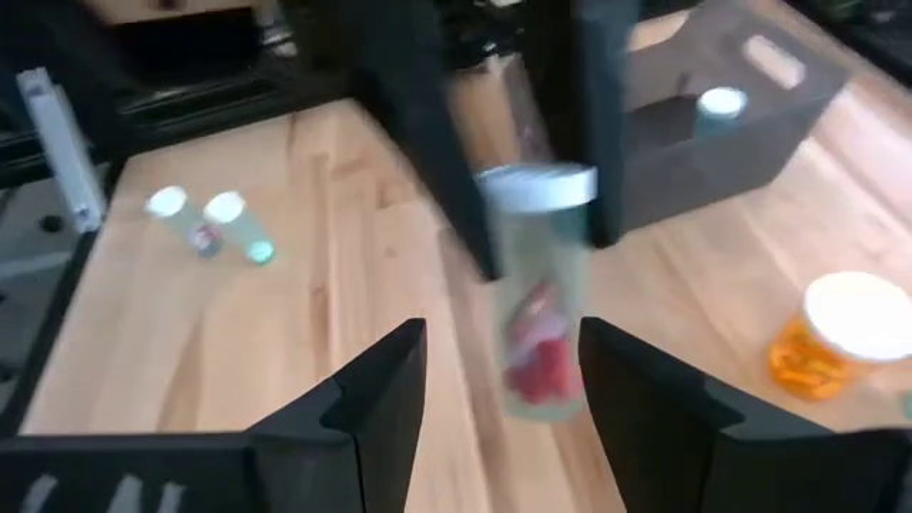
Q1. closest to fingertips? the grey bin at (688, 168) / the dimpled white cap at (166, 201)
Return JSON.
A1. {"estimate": "grey bin"}

